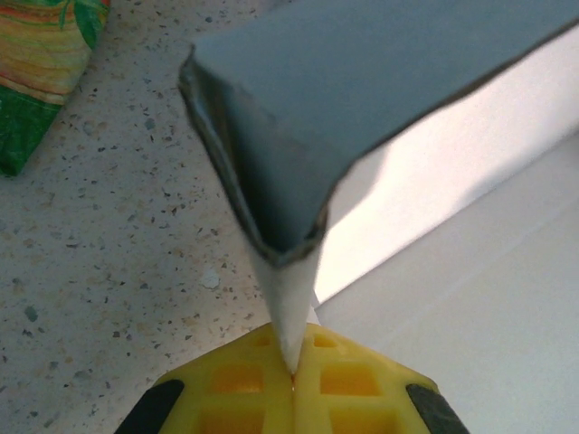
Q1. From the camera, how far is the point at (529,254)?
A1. 17.1 centimetres.

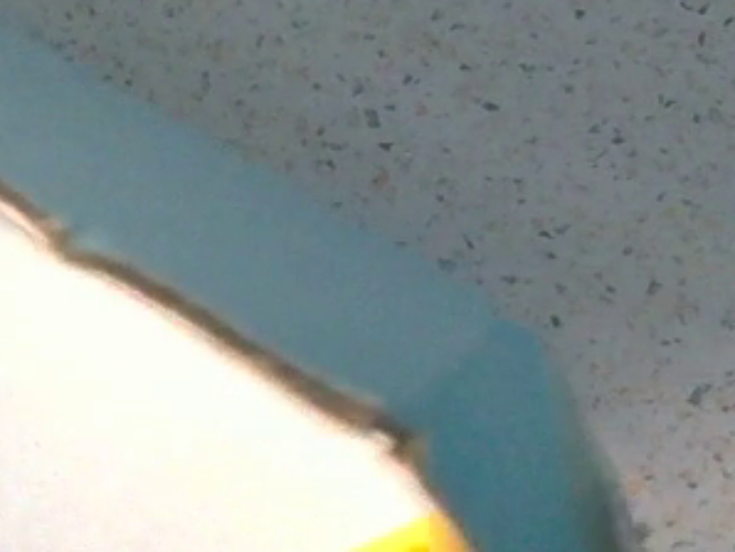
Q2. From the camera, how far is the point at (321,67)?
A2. 23.5 centimetres.

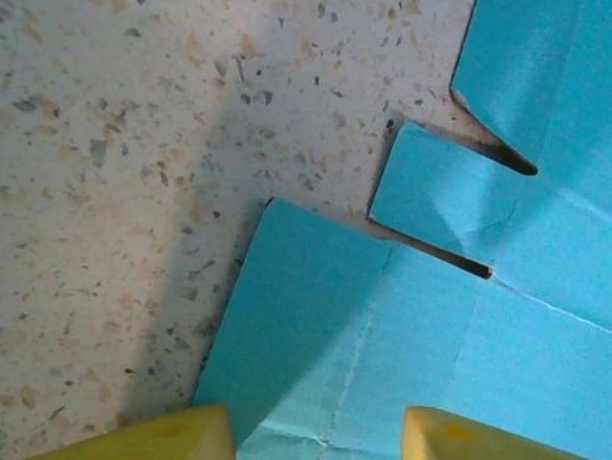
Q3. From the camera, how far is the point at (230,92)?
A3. 9.5 centimetres.

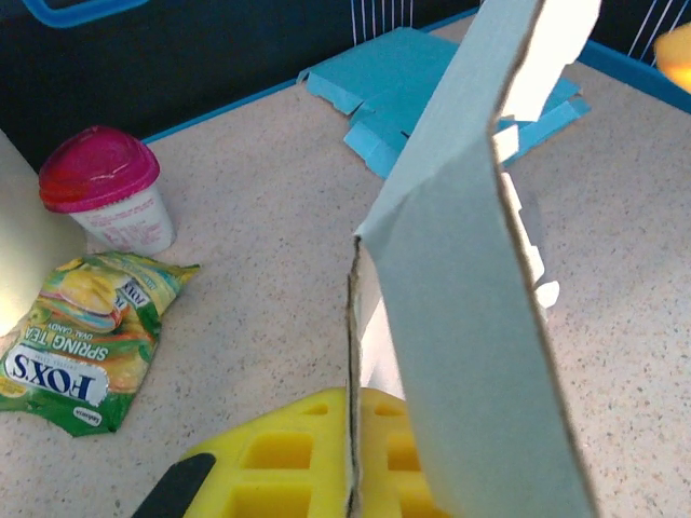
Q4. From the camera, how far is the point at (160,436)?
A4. 32.2 centimetres.

